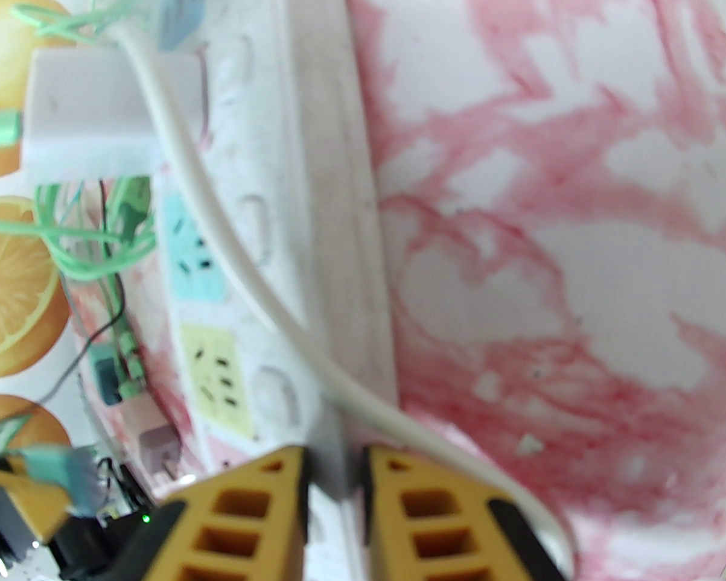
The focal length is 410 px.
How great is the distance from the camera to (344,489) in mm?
89

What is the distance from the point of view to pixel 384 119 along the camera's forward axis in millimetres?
97

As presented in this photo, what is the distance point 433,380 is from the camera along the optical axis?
0.103 metres

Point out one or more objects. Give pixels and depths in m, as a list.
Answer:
- white adapter (92, 114): 0.071 m

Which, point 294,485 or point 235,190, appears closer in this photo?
point 294,485

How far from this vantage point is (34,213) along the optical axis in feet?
1.351

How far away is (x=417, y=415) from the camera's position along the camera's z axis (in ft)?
0.356

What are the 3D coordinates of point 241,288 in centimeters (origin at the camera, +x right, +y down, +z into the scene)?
(-2.3, 0.0, 7.5)

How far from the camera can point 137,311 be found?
23.5cm

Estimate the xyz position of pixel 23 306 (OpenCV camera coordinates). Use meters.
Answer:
(-0.505, 0.033, 0.431)

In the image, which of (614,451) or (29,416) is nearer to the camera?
(614,451)

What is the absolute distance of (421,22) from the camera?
0.083 metres

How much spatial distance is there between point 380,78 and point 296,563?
114mm

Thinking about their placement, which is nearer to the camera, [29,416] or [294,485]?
[294,485]

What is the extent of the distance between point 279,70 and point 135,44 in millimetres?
36

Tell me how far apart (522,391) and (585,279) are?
0.100 ft

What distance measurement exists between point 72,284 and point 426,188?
484 mm

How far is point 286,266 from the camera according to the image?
0.084 metres
